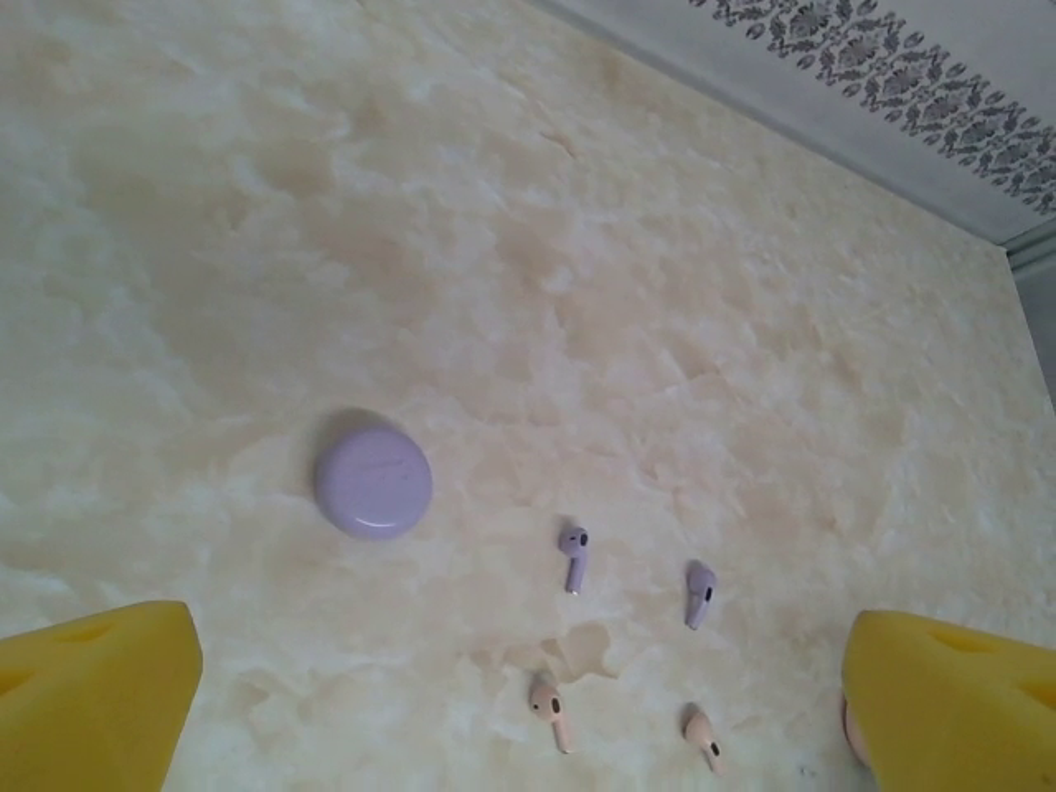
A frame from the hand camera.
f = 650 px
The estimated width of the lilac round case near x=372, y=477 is five centimetres.
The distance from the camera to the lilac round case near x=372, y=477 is twenty-seven centimetres.
